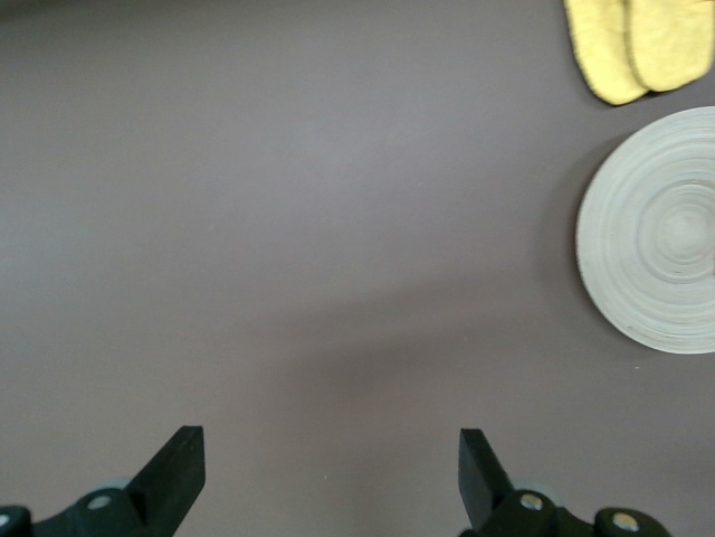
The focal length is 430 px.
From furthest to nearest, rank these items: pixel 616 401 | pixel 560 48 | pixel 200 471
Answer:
pixel 616 401
pixel 560 48
pixel 200 471

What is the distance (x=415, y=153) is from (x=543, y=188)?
0.169 metres

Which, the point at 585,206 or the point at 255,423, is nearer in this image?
the point at 585,206

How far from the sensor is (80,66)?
1.775 feet

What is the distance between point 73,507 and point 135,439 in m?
0.600

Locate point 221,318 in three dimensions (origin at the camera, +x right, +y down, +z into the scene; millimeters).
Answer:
(-188, 60, 583)

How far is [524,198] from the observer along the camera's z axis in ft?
1.801

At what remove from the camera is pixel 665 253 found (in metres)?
0.543

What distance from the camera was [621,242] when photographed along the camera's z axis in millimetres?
540

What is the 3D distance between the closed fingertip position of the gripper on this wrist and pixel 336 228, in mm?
415

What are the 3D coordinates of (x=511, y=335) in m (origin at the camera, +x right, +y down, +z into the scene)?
(0.200, 0.082, 0.575)

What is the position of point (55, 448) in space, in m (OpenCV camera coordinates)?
(-0.442, 0.252, 0.620)

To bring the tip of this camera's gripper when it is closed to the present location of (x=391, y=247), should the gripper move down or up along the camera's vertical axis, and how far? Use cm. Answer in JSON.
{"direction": "up", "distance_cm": 9.5}

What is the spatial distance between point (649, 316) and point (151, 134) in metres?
0.678

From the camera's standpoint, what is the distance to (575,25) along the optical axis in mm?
508

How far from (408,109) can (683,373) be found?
505 mm

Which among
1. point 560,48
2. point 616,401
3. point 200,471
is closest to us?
point 200,471

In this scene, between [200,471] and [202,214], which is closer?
[200,471]

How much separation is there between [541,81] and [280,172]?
13.44 inches

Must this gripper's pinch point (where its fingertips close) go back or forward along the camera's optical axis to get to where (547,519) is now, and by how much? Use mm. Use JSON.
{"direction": "back", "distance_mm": 66}

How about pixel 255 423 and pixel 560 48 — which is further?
pixel 255 423

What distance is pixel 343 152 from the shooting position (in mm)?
547

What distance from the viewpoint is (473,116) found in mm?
536

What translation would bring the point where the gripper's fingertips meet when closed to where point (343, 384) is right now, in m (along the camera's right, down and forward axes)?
(-0.013, 0.089, 0.426)

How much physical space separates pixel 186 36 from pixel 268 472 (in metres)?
0.589

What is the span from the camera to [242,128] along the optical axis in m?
0.546

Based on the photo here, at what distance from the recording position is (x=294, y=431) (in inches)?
23.73
